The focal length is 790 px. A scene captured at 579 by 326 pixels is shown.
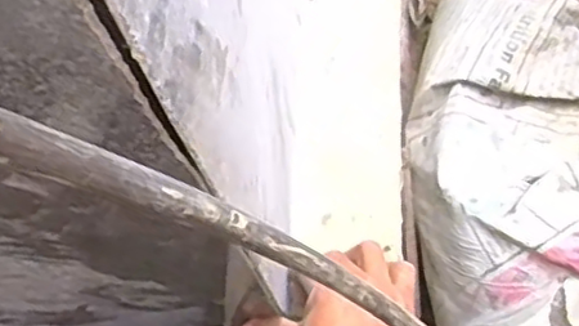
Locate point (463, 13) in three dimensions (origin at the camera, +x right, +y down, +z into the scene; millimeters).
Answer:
(167, -143, 740)

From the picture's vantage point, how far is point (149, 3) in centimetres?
19.7

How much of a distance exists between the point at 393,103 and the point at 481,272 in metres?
0.158

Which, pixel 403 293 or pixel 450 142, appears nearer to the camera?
pixel 403 293

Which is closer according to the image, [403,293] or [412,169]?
[403,293]

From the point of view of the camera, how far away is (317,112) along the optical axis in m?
0.659

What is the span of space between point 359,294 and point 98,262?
0.538ft

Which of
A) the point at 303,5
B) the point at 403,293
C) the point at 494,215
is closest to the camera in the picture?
the point at 403,293

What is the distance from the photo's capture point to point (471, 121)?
0.676m

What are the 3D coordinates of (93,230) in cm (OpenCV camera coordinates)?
(-8.2, 2.8, 34.8)

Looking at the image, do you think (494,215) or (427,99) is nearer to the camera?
(494,215)

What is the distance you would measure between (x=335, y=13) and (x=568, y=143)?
0.232 metres

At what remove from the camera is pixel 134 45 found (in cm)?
18.8

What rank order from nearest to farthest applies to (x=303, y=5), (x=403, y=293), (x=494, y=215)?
(x=403, y=293), (x=494, y=215), (x=303, y=5)

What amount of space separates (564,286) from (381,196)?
6.25 inches

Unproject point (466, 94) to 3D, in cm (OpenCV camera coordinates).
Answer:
(15.8, -6.1, 69.0)

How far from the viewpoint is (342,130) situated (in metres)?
0.652

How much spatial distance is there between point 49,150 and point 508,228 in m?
0.498

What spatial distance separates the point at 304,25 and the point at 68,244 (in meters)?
0.360

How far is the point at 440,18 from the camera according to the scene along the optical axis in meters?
0.775

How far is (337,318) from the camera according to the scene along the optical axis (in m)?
0.501

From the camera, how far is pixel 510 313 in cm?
60.2

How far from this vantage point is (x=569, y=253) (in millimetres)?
582
